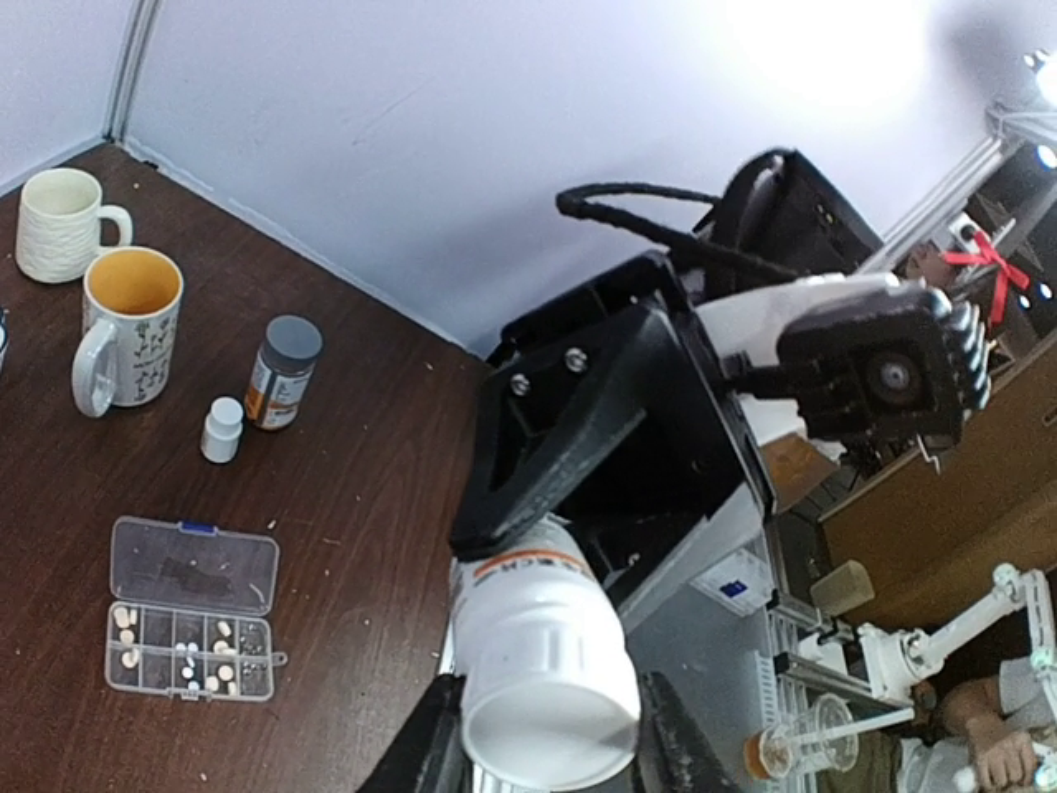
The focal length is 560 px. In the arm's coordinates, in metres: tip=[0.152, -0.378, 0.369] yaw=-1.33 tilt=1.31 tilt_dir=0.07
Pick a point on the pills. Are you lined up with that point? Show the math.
Pills: at (187, 661)
Going straight down, the gripper lands at: (550, 701)
Error right in the image ≈ -0.090 m
Error up in the image ≈ 0.080 m
Image right, in the arm's axes = (cos(yaw), sin(yaw)) = (cos(-1.33), sin(-1.33)) = (0.238, -0.971)
Image up, in the arm's axes = (-sin(yaw), cos(yaw)) = (0.971, 0.238)
Move = error right * image right + error up * image up = -0.090 * (0.238, -0.971) + 0.080 * (0.971, 0.238) = (0.056, 0.106) m
New position = tip + move = (0.152, -0.378) + (0.056, 0.106) = (0.208, -0.272) m
Length of the move = sqrt(0.056^2 + 0.106^2) = 0.120 m
Lined up (within 0.02 m)? 0.120 >= 0.02, so no
